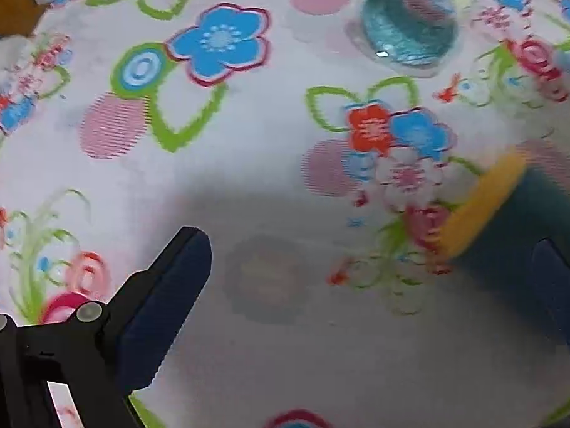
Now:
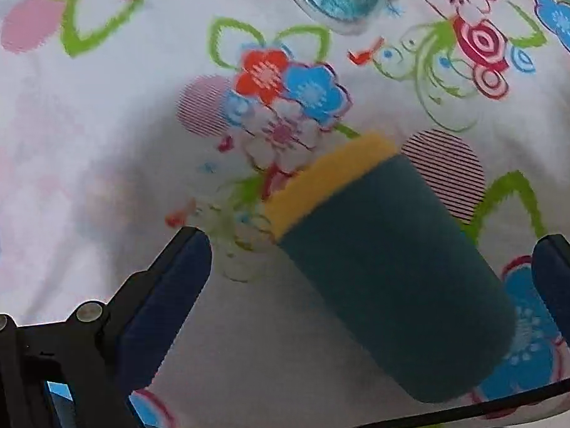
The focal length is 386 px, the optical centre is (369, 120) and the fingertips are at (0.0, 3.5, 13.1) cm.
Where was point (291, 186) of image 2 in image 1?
[458, 216]
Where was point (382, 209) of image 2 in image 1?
[535, 211]
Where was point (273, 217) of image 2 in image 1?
[443, 248]
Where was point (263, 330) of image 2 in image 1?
[443, 349]
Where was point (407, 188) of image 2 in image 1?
[547, 189]
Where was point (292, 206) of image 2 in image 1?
[463, 233]
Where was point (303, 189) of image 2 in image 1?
[470, 215]
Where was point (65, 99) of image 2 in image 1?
[180, 194]
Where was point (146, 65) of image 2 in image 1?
[256, 145]
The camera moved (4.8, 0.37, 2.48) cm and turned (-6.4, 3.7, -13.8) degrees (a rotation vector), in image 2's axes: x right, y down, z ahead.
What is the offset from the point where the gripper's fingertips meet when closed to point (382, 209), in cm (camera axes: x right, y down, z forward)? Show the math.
In image 1: (535, 211)
Lens distortion: too large to triangulate
Depth by eye ≈ 12.8 cm
Right of the camera = (x - centre x) · depth / focal length = (382 - 369) · 12.8 / 386 = 0.4 cm
Down from the camera = (y - centre y) · depth / focal length = (209 - 120) · 12.8 / 386 = 3.0 cm
Offset = (right, down, depth) - fingertips = (0.4, 3.0, 12.8) - (0.0, 3.5, 13.1) = (0.4, -0.5, -0.3) cm
Between the fingers? yes
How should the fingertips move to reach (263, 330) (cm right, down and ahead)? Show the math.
In image 1: (443, 349)
Lens distortion: too large to triangulate
Depth by eye ≈ 14.9 cm
Right of the camera ≈ -4.7 cm
Down from the camera ≈ 9.3 cm
Offset = (right, down, depth) - fingertips = (-4.7, 9.3, 14.9) - (0.0, 3.5, 13.1) = (-4.7, 5.8, 1.8) cm
Between the fingers? no
